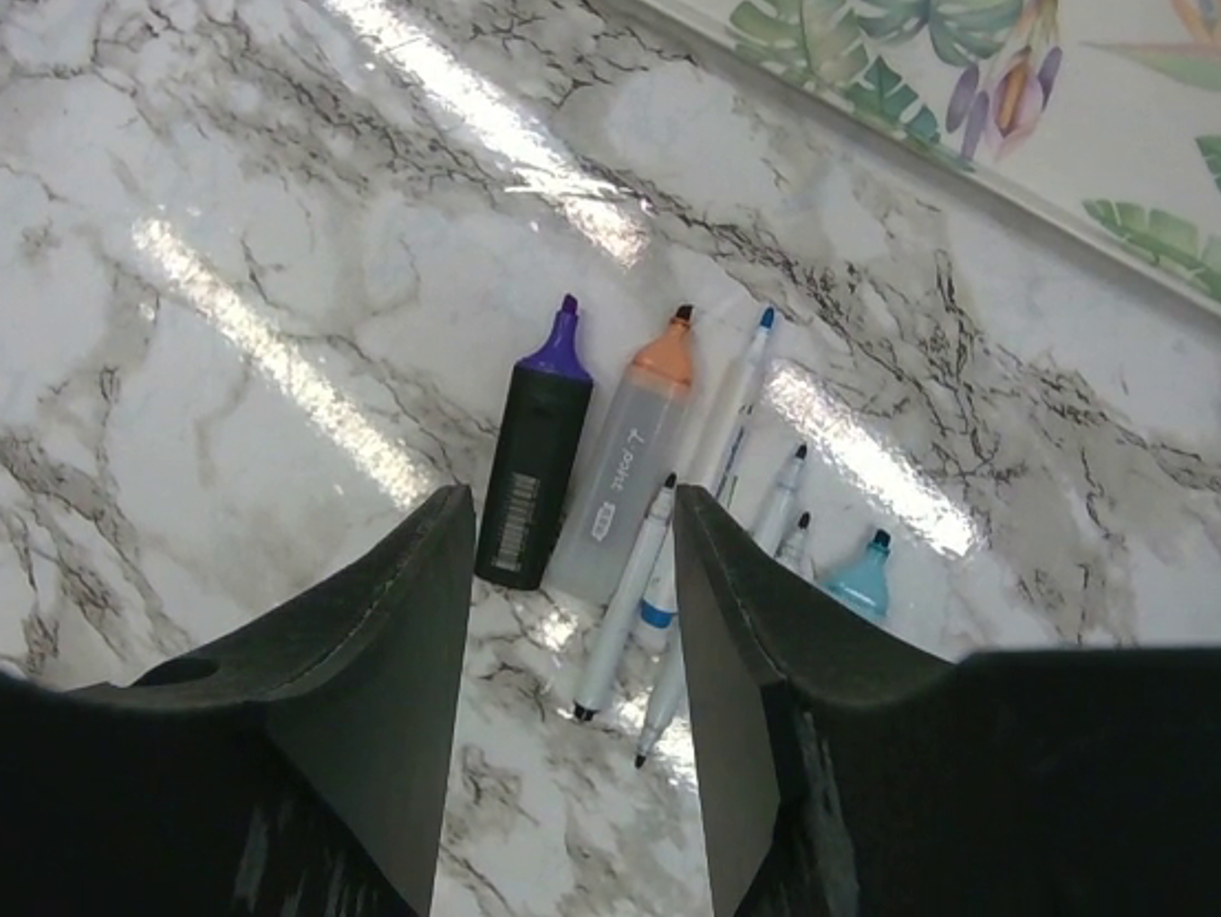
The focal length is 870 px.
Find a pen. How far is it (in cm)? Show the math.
Position in the image: (598, 673)
Endpoints: (581, 720), (670, 475)
Apparent size = sqrt((670 - 581)**2 + (720 - 475)**2) = 261 px
Actual size ~ 8.7 cm
Distance = focal length * actual size / apparent size = 870 * 8.7 / 261 = 29.0 cm
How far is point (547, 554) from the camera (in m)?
0.292
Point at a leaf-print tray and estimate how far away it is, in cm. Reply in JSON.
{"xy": [1078, 34], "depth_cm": 27.9}
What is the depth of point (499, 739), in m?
0.300
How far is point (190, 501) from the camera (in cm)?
31.4
